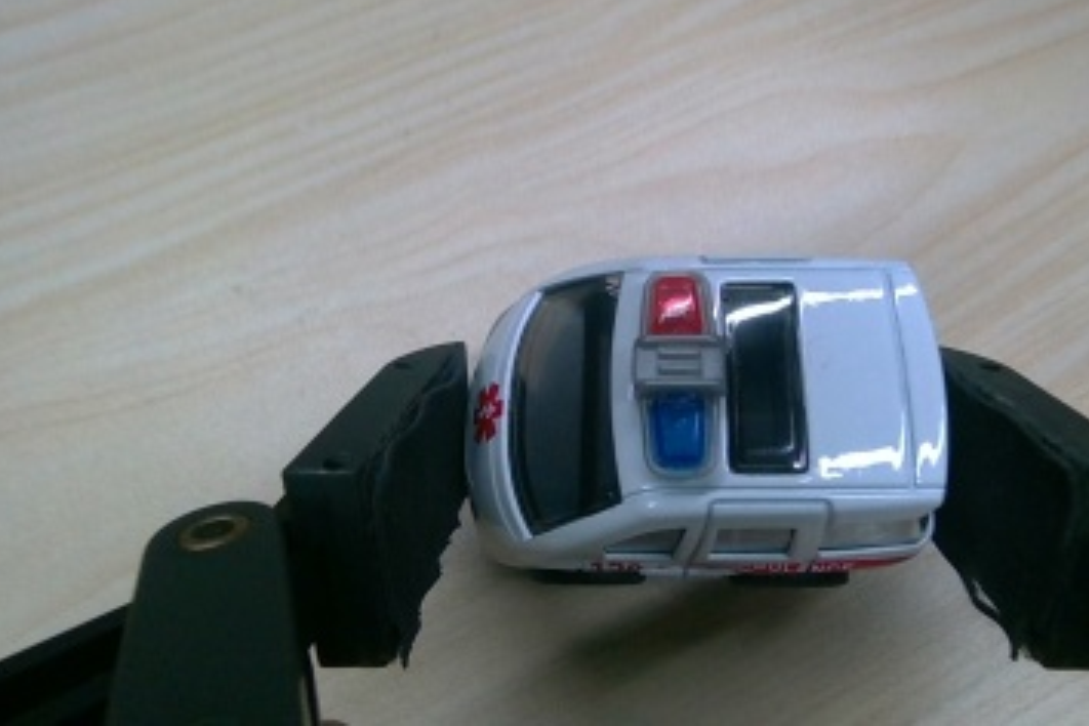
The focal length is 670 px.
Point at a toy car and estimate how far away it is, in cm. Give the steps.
Location: (709, 429)
Opposite edges: (472, 416), (945, 416)
Span in the image = 945 - 472 = 473 px
Physical span ≈ 5.5 cm
Distance = focal length · physical span / span in the image = 670 · 5.5 / 473 = 7.8 cm
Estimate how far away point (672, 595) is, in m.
0.110
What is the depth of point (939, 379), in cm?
7.7
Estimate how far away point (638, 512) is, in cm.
7.0
